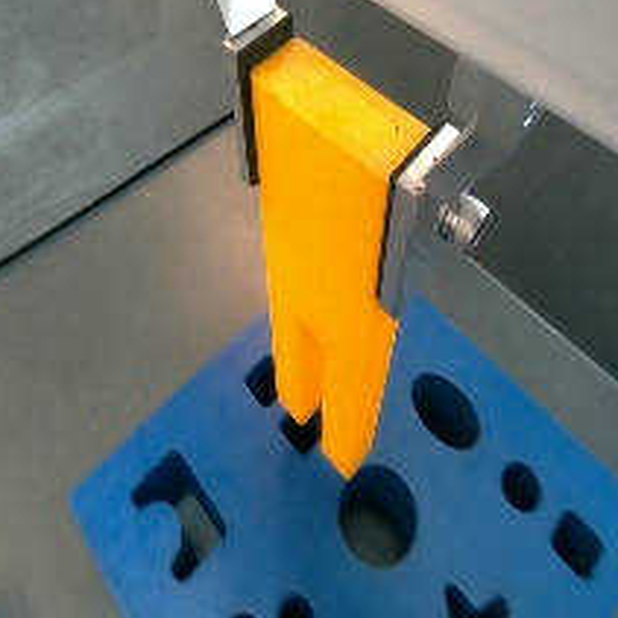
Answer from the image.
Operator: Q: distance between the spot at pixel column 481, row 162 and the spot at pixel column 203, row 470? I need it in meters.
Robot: Close to 0.201 meters.
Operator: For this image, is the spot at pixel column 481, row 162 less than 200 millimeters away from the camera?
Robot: yes
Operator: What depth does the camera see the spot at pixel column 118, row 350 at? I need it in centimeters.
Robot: 34.7 centimeters or so.
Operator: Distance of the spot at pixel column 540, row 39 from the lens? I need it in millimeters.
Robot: Approximately 69 millimeters.
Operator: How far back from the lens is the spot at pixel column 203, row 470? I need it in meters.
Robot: Approximately 0.251 meters.
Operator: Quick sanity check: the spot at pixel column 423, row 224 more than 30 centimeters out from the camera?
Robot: no
